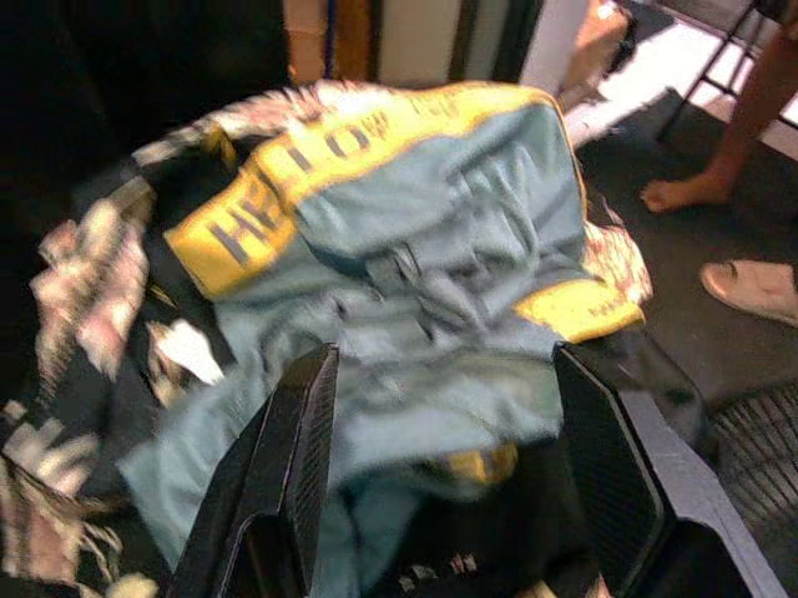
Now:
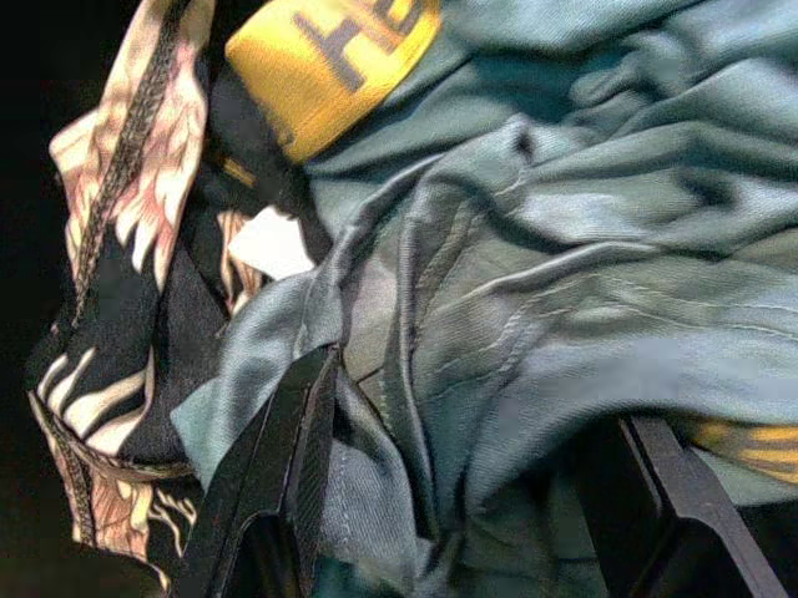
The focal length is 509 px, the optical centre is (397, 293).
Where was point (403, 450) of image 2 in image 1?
hidden
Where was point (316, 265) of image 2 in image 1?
[222, 376]
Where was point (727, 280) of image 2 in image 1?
[429, 390]
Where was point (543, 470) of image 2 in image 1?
[341, 488]
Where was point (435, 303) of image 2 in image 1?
hidden
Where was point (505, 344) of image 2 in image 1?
hidden
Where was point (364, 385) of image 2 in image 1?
hidden
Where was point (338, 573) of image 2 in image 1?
hidden
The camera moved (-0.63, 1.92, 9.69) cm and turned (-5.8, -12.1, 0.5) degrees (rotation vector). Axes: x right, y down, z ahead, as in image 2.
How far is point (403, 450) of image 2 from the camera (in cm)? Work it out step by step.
Same point in image 1: hidden, so can't triangulate
Depth ≈ 9.9 cm
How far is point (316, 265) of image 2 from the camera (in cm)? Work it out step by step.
Same point in image 1: (222, 376)
Lens distortion: small
Corrected for the turn = (222, 376) rotated by (5.8, 12.1, -0.5) degrees = (337, 322)
Parallax in y = 322 - 265 = 57 px
Pixels from centre = 322 - 293 = 29 px
Depth = (focal length * move down - pixels from centre * move ahead) / parallax = (509 * 1.92 - 29 * 9.69) / 57 = (977.28 - 281.01) / 57 = 696.27 / 57 = 12.2 cm
